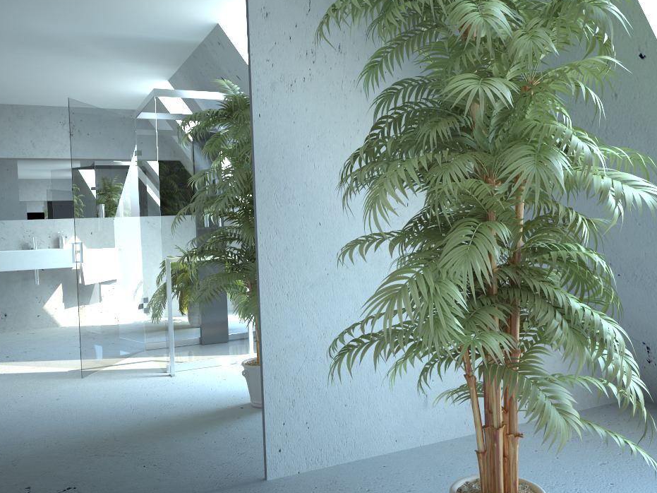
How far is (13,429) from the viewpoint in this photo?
2.28m

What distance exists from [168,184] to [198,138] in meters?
0.23

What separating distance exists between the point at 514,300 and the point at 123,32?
5.73ft

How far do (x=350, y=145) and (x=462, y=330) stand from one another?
4.57 ft

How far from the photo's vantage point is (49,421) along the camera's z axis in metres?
2.33

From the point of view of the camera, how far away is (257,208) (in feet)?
8.62

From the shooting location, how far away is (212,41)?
8.36ft

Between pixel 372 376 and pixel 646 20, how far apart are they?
179 cm

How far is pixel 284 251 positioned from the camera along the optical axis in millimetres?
2681

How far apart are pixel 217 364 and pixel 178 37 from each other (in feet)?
4.36

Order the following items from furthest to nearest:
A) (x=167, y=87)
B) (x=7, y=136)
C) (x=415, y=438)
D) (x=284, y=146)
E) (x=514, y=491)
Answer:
(x=415, y=438) → (x=284, y=146) → (x=167, y=87) → (x=7, y=136) → (x=514, y=491)

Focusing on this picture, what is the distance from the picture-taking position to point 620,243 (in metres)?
2.80

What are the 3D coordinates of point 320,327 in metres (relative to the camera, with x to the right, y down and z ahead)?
(-0.04, 0.36, 2.76)

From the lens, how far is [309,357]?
2739 mm

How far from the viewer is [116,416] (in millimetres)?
2424

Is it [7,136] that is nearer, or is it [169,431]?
[7,136]

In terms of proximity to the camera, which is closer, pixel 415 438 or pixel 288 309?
pixel 288 309

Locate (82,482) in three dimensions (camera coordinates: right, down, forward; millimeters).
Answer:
(-924, 883, 2377)

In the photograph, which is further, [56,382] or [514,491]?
[56,382]

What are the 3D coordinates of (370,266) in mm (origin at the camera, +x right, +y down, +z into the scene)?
(194, 92, 2859)

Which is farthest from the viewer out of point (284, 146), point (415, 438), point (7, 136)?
point (415, 438)

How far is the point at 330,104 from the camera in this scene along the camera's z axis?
276cm

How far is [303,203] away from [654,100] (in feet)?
4.61
